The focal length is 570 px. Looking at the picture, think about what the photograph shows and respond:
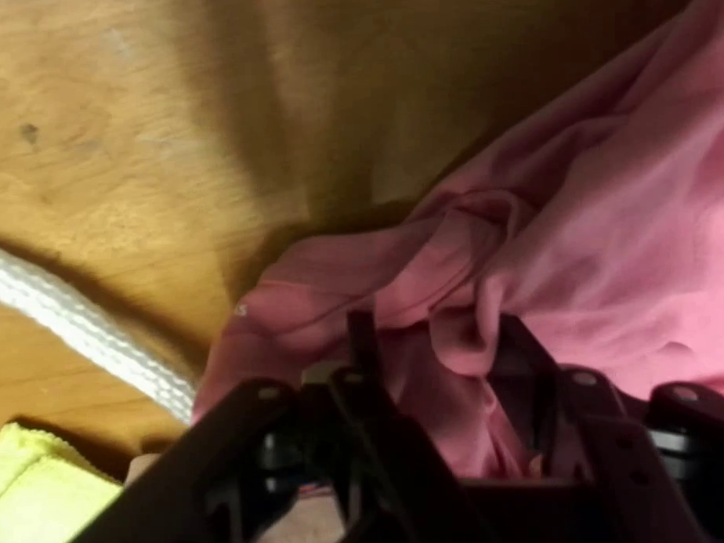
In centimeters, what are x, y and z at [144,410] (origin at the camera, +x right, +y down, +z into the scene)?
(-8.6, 5.5, 22.1)

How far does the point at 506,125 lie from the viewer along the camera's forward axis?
16.8cm

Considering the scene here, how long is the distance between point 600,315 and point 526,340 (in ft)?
0.126

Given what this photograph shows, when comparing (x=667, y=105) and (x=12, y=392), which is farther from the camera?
(x=12, y=392)

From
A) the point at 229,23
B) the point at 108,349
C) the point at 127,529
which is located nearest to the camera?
the point at 127,529

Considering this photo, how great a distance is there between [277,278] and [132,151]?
55mm

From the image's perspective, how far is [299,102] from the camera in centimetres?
15.7

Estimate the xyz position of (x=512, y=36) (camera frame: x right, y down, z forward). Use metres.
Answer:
(0.039, -0.062, 0.153)

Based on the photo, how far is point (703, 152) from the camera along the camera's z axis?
154 mm

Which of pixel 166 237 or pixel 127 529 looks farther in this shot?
pixel 166 237

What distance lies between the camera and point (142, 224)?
174mm

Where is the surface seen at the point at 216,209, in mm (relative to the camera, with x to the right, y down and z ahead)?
(-45, -19, 173)

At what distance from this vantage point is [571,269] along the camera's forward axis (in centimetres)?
16.7

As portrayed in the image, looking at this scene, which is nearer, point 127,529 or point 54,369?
point 127,529

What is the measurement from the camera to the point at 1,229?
0.170 m

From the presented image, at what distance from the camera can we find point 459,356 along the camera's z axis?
169mm

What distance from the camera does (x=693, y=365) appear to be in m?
0.204

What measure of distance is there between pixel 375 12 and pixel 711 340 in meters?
0.154

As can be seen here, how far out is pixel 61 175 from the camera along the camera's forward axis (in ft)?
0.531

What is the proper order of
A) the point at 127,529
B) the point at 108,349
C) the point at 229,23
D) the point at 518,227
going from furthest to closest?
the point at 108,349 → the point at 518,227 → the point at 229,23 → the point at 127,529

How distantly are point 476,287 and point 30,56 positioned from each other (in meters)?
0.134

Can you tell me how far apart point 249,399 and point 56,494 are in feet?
0.520

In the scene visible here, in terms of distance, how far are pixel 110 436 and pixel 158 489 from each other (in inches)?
6.29
